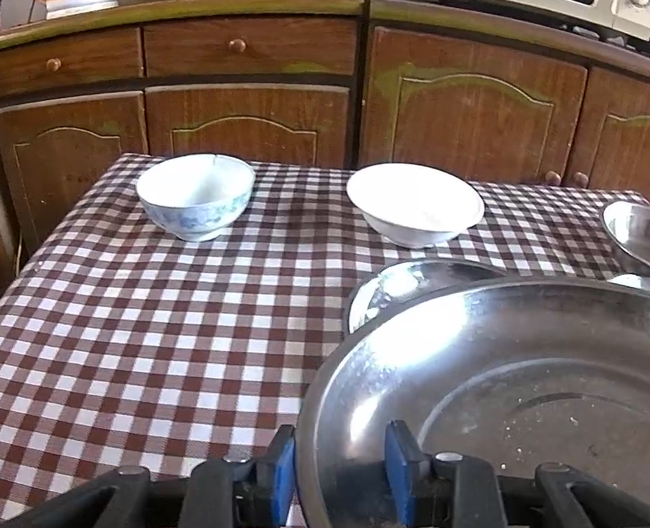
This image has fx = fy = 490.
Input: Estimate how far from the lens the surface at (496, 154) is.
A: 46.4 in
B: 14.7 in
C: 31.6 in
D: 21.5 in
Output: C
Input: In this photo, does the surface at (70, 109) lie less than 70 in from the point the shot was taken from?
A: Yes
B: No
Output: A
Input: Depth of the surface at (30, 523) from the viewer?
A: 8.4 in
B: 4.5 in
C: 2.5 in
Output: C
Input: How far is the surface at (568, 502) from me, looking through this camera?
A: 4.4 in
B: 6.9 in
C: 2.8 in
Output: C
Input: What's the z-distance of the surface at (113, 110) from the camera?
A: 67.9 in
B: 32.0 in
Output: B
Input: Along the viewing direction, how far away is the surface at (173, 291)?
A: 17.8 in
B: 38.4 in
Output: A
